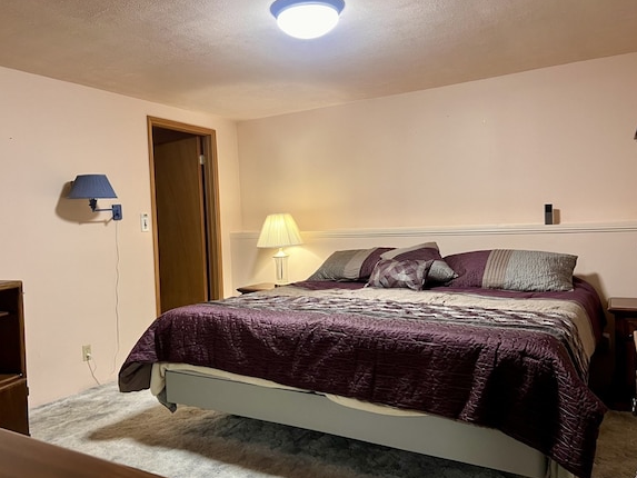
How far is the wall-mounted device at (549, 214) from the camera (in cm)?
338.9
